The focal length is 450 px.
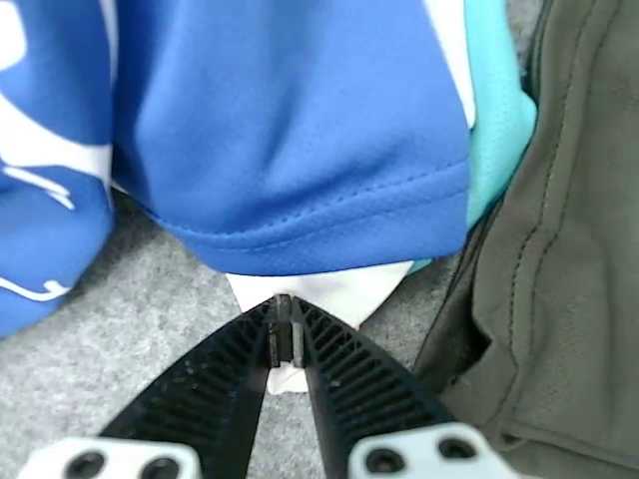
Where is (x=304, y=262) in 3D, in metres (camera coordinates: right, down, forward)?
(-0.001, 0.007, 0.101)

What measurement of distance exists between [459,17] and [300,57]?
0.038 m

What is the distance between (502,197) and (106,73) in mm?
88

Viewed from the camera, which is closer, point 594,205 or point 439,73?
point 439,73

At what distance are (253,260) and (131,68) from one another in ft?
0.150

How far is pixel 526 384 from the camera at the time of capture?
11.7 cm

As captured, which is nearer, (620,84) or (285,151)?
(285,151)

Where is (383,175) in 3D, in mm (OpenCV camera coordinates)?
(15, -12, 91)

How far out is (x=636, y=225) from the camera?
11.8 centimetres

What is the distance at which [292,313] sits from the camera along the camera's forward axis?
116 millimetres

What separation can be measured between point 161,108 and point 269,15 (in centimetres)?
2.4

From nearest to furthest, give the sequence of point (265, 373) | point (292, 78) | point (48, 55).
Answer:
point (48, 55), point (292, 78), point (265, 373)

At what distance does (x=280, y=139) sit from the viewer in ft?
0.276

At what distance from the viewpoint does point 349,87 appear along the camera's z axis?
8.6cm

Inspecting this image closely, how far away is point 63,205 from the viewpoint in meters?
0.095

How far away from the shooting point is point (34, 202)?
0.097 m

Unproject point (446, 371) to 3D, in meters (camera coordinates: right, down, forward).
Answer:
(0.038, 0.038, 0.124)

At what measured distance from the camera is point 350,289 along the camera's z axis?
118 millimetres

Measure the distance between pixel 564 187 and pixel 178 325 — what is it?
10.8 centimetres

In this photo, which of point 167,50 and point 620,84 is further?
point 620,84

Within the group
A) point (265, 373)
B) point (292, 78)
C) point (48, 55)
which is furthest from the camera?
point (265, 373)

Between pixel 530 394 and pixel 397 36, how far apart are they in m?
0.095

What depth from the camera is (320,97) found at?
0.279 ft
